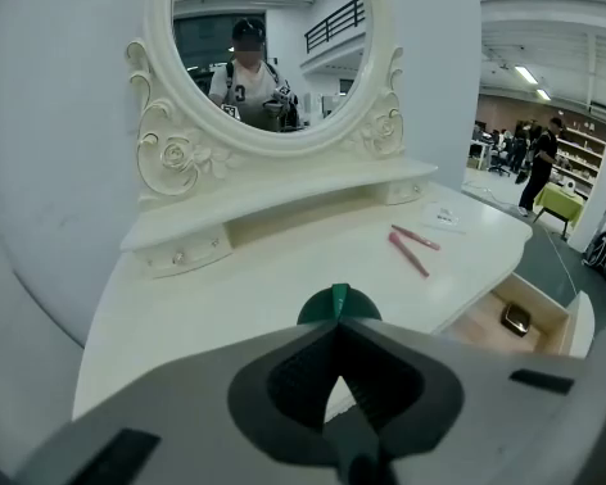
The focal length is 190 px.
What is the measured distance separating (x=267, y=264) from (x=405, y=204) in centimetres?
38.0

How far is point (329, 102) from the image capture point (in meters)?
4.461

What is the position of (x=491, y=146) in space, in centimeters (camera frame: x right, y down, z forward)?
(444.9, -224.4, 300.2)

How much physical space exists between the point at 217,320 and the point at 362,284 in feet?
0.718

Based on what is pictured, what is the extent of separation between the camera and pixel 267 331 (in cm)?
24.7

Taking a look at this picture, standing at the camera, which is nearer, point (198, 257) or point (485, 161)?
point (198, 257)

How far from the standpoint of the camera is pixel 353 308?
120 millimetres

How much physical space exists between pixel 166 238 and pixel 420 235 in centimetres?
47.0

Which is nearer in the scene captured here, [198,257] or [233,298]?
[233,298]

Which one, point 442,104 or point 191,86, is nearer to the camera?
point 191,86

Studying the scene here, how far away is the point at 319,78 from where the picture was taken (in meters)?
4.105

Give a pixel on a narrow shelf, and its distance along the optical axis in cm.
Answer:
(286,186), 39.2 cm

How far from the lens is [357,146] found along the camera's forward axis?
1.524 ft

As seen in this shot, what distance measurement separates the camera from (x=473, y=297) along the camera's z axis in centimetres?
22.4

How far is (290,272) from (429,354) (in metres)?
0.277

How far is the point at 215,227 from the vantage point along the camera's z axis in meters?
0.334

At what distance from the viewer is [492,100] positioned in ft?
8.628

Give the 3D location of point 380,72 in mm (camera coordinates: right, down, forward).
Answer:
(183, -431, 357)
